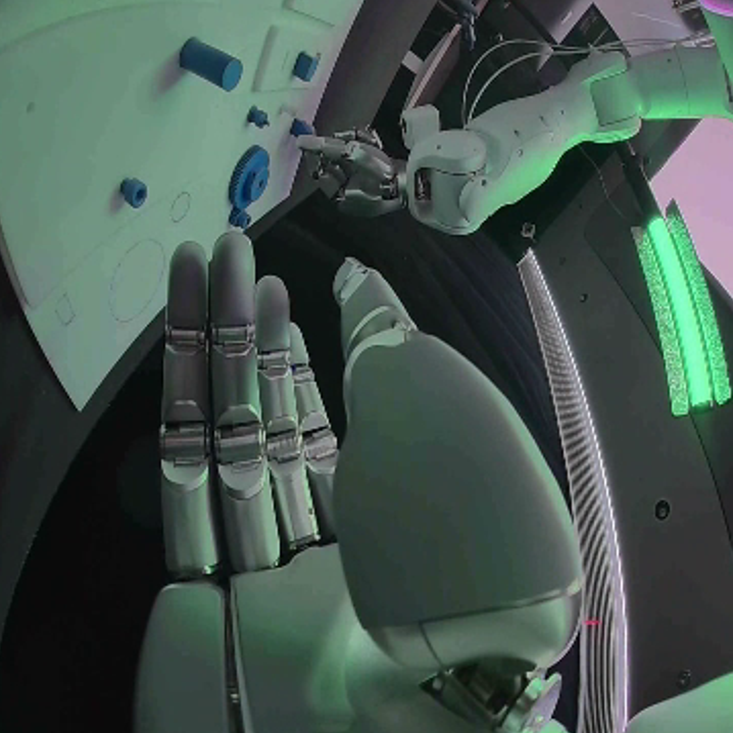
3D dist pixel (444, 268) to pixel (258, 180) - 137.6 cm
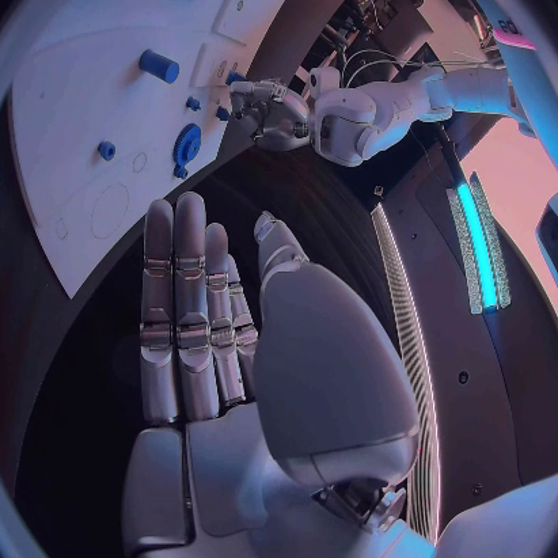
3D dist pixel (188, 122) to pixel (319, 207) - 140.1 cm
